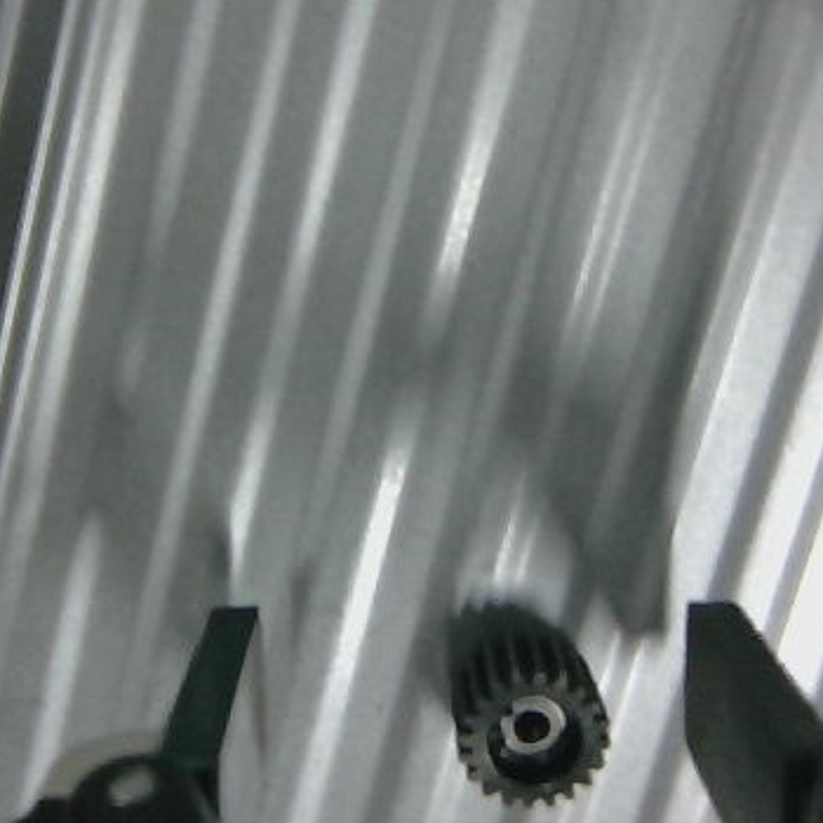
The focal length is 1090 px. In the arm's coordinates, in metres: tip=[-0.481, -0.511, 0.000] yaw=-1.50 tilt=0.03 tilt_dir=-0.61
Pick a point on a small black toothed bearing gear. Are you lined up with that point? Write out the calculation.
Small black toothed bearing gear: pixel (530, 711)
Going straight down, the gripper lands at: (470, 659)
Offset right in the picture ~ 0.008 m
Offset up in the picture ~ -0.006 m
Picture right, in the arm's axes = (cos(yaw), sin(yaw)) = (cos(-1.50), sin(-1.50)) = (0.071, -0.997)
Picture up, in the arm's axes = (-sin(yaw), cos(yaw)) = (0.997, 0.071)
Move = offset right * picture right + offset up * picture up = 0.008 * (0.071, -0.997) + (-0.006) * (0.997, 0.071) = (-0.005, -0.008) m
New position = tip + move = (-0.481, -0.511) + (-0.005, -0.008) = (-0.486, -0.519) m
Length of the move = sqrt((-0.005)**2 + (-0.008)**2) = 0.009 m
Lined up (within 0.02 m)? 0.009 < 0.02, so yes
